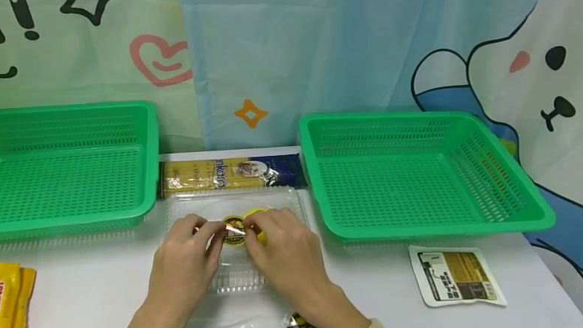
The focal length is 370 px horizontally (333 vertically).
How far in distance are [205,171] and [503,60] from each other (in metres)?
0.524

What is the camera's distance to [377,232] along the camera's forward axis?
0.654m

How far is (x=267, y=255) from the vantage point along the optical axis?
0.470 meters

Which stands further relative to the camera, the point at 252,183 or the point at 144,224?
the point at 252,183

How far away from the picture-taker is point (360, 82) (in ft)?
2.174

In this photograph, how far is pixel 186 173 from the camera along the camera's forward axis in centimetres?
64.6

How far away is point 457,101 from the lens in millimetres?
721

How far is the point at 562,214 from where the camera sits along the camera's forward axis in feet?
2.143

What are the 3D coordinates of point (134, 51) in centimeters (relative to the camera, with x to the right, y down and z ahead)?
(-25.6, -20.3, 55.8)

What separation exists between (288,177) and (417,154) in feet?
0.917

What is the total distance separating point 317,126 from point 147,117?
306 mm

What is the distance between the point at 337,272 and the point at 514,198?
31.3 centimetres

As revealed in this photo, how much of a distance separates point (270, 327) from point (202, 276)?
6.28 inches

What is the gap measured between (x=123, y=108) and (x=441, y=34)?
0.564m

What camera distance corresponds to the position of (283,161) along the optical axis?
2.271ft

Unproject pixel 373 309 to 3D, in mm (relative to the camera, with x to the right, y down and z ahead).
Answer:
(112, 227, 571)

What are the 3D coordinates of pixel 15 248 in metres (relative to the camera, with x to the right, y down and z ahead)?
(-0.424, 0.146, 0.539)

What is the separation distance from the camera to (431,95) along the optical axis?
2.436ft

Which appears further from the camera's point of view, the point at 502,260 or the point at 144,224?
the point at 502,260

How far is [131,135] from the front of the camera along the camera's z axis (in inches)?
26.96
